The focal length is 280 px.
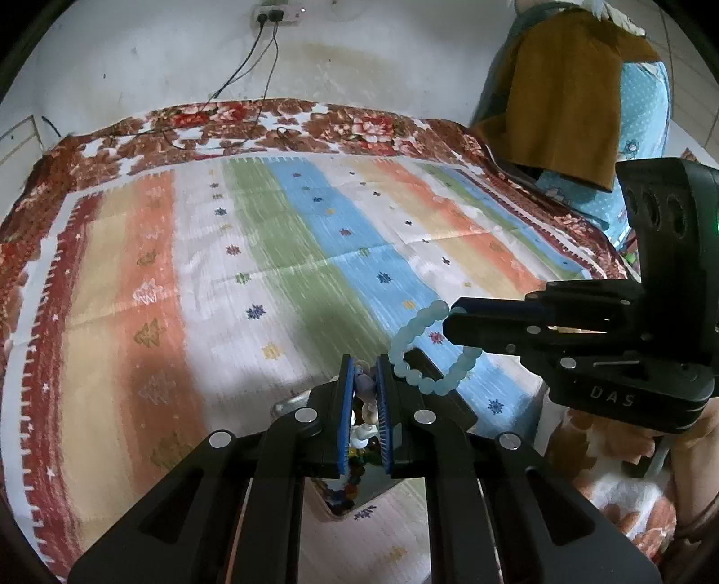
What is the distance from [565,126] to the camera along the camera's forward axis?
0.750 m

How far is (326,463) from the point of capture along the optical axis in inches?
2.58

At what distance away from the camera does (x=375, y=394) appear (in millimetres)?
114

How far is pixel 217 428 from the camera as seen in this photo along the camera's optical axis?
19.9cm

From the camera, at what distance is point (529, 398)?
0.991 feet

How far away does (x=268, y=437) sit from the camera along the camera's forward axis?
0.069m

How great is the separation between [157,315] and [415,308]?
33.2cm

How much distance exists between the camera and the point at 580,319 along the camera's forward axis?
0.119m

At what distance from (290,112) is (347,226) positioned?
26.50 inches

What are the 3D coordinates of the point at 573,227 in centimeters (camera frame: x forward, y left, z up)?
(85.2, -84.1, 27.7)

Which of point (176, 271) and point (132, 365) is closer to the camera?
point (132, 365)

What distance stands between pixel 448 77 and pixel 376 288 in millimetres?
1328

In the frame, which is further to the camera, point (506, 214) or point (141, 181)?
point (506, 214)

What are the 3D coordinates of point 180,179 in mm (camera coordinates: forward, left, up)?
(456, 392, 250)

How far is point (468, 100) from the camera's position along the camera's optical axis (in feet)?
3.834

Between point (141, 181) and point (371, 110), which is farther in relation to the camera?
point (371, 110)

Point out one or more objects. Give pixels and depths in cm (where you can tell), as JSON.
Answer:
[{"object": "striped mat", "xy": [314, 251], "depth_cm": 40.8}, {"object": "mustard cloth", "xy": [566, 90]}, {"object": "blue bracelet", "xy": [417, 354]}, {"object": "pale mixed-bead bracelet", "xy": [366, 382]}, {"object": "flowered bedspread", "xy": [369, 126], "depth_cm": 90.7}]

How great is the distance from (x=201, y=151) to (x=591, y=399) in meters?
0.832
